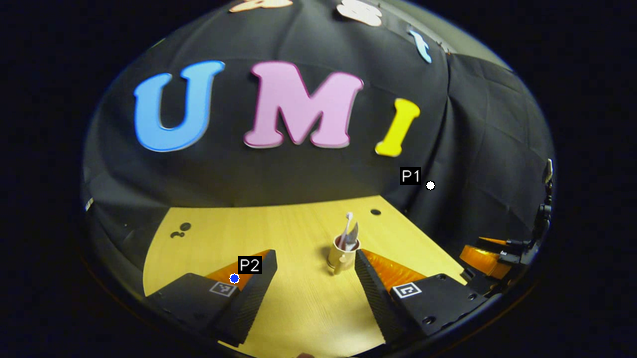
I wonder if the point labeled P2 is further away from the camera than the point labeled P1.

no

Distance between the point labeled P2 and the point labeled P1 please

101.6 cm

